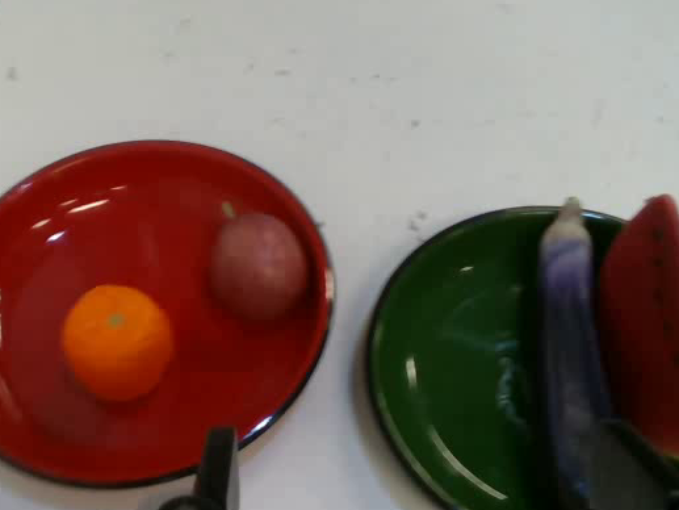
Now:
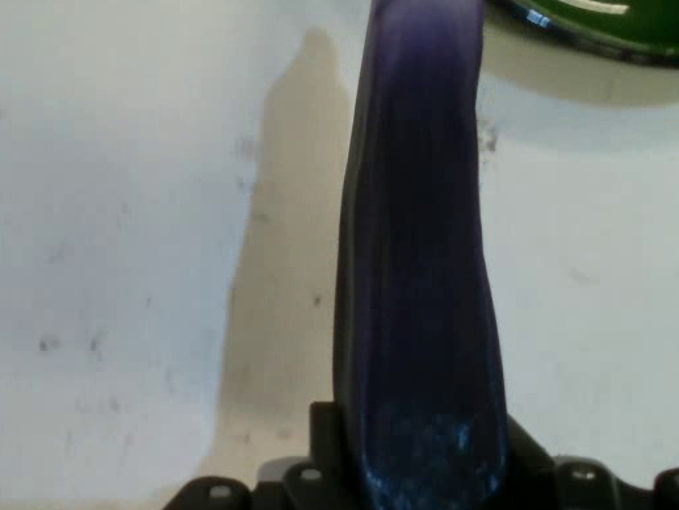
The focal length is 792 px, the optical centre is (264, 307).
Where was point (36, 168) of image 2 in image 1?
out of view
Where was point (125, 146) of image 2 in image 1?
out of view
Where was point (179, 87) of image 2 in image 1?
out of view
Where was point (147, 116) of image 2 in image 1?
out of view
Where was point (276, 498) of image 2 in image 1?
on the gripper
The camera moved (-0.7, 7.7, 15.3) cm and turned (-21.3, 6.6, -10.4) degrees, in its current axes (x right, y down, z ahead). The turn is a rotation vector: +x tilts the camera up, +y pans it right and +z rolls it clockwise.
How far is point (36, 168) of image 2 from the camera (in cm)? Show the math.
Match in image 1: out of view, so can't triangulate
Depth ≈ 25.0 cm
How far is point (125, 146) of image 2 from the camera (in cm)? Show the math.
Match in image 1: out of view, so can't triangulate
Depth ≈ 25.5 cm
